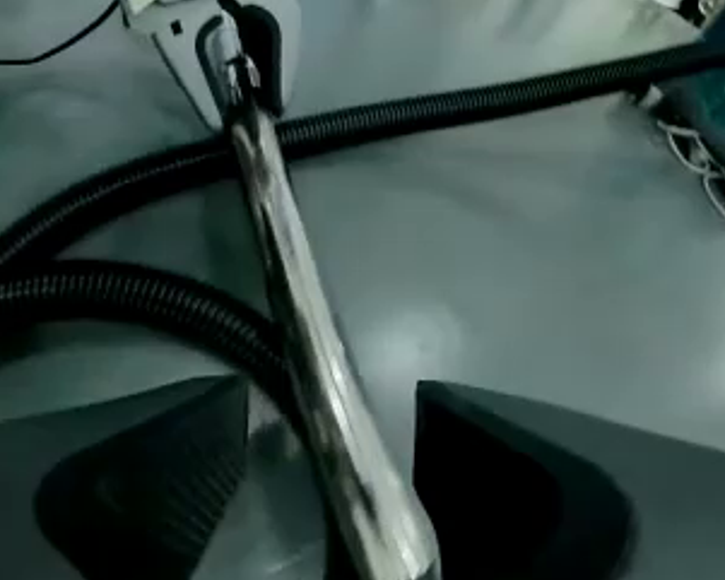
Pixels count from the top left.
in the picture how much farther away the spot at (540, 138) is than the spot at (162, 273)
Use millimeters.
211 millimetres.

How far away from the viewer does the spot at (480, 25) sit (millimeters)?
603 millimetres.

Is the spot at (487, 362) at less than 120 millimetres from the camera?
No.

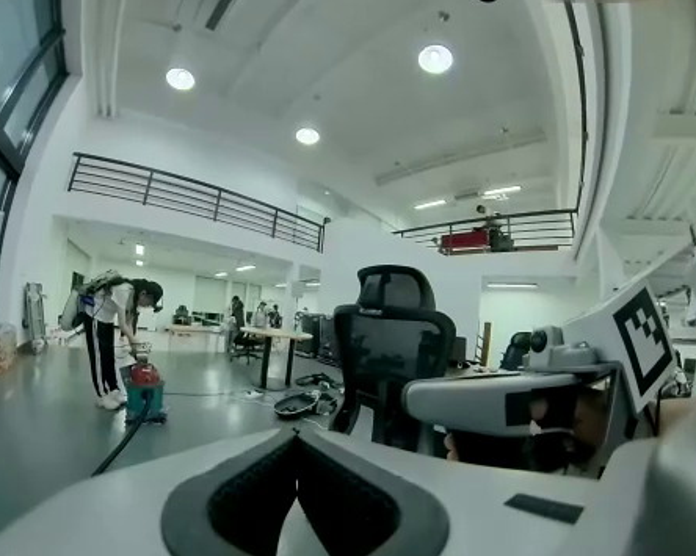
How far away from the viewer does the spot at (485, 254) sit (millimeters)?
5453 millimetres.

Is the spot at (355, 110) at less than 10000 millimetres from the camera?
Yes.

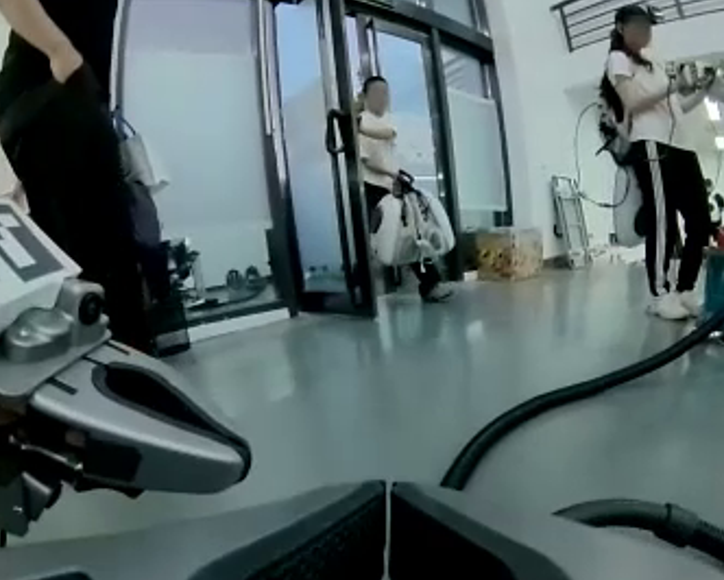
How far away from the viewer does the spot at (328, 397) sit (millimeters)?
957 millimetres.

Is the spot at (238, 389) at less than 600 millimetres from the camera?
No.

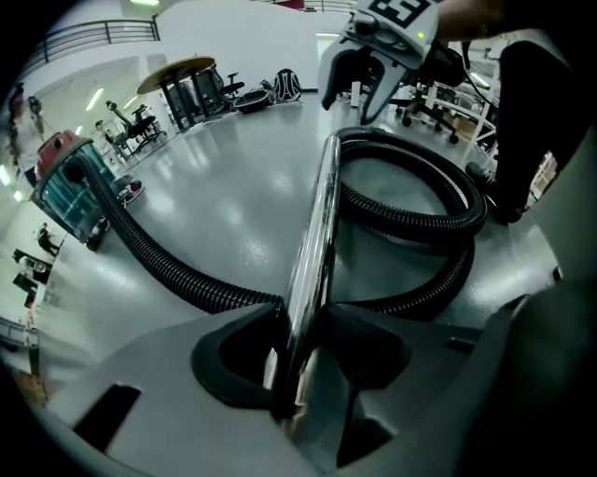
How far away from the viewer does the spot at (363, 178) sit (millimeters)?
285 millimetres.

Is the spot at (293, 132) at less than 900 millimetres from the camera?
Yes.

